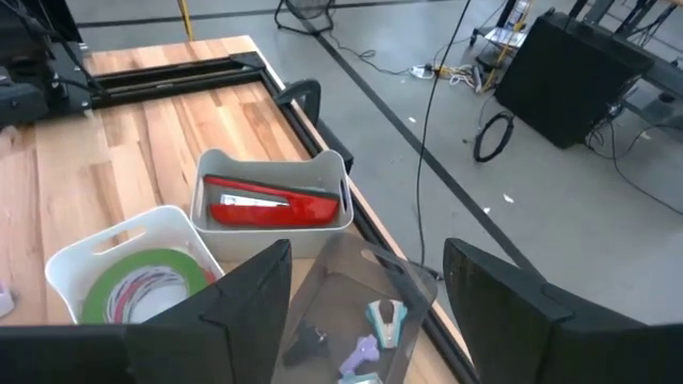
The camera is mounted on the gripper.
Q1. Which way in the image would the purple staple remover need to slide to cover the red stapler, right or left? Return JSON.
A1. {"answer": "left"}

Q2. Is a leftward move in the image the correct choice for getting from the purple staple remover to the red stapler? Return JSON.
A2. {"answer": "yes"}

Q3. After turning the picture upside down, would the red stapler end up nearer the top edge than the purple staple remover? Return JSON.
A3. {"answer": "no"}

